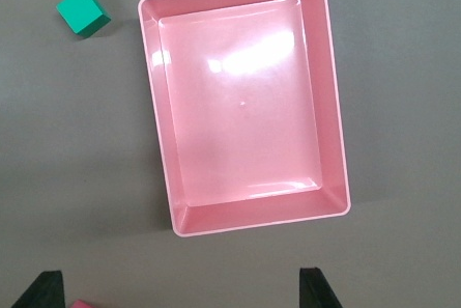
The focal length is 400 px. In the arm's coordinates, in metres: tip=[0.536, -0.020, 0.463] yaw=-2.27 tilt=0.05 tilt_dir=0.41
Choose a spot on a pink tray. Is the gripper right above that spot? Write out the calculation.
Pink tray: pixel (338, 137)
Spot straight below the gripper: (212, 139)
Offset right in the picture ≈ 0.168 m
Offset up in the picture ≈ 0.013 m
Picture right, in the arm's axes = (cos(yaw), sin(yaw)) = (cos(-2.27), sin(-2.27)) = (-0.644, -0.765)
Picture up, in the arm's axes = (-sin(yaw), cos(yaw)) = (0.765, -0.644)
Move = offset right × picture right + offset up × picture up = 0.168 × (-0.644, -0.765) + 0.013 × (0.765, -0.644) = (-0.098, -0.137) m
Goal = tip + move = (0.536, -0.020) + (-0.098, -0.137) = (0.438, -0.157) m
Length of the move = √((-0.098)² + (-0.137)²) = 0.168 m
Lined up (within 0.02 m)? 0.168 ≥ 0.02, so no
